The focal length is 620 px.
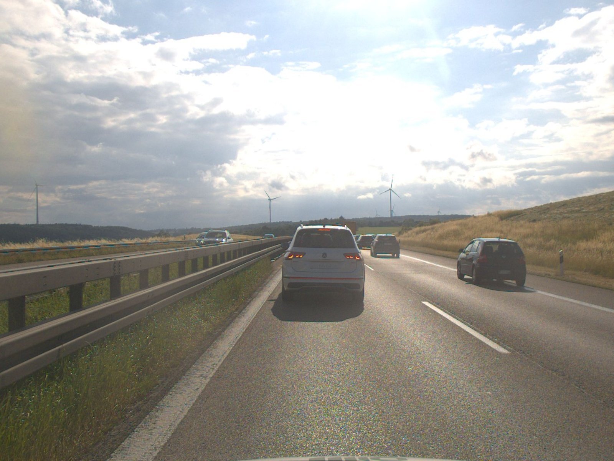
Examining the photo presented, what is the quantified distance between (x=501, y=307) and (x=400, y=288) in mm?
4769

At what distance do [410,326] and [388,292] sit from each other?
6.02 m

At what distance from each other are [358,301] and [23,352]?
29.1 ft

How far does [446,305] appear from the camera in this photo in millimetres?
13248

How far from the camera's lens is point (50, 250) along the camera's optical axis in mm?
38317

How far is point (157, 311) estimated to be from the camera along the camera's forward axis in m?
8.19

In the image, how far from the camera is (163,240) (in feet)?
219

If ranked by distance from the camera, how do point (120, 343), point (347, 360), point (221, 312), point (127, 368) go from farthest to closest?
1. point (221, 312)
2. point (347, 360)
3. point (120, 343)
4. point (127, 368)

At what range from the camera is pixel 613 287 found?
1920 centimetres

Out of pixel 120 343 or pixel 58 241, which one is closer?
pixel 120 343

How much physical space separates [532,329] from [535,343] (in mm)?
1482

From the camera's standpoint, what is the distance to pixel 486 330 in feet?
32.3

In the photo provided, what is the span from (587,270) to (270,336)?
75.0ft

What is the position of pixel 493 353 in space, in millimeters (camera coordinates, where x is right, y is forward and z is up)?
(2416, 7966, -1520)

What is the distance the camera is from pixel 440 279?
2134cm

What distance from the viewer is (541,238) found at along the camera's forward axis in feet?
168

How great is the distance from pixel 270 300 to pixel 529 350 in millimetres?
6903

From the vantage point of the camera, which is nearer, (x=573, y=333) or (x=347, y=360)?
(x=347, y=360)

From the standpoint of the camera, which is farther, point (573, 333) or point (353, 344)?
point (573, 333)

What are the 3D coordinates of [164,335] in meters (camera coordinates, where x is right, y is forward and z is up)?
(-1.72, 7.51, -1.20)

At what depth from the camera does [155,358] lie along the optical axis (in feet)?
22.4

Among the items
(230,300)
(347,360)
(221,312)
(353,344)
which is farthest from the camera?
(230,300)

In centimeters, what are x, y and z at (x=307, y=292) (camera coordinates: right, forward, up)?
(1, 1280, -122)
